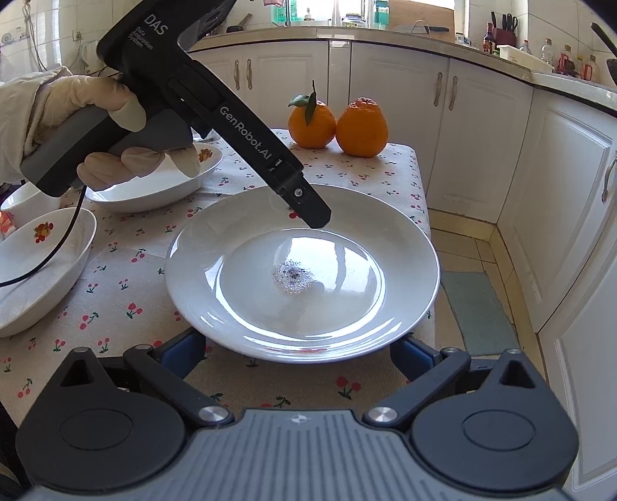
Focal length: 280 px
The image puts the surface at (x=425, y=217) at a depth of 287 mm.
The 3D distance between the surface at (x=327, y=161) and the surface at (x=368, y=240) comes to 231 mm.
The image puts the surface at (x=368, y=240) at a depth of 206 mm.
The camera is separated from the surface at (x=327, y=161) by 396 mm.
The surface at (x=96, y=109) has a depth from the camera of 123 mm.
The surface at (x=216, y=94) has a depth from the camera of 116 mm.
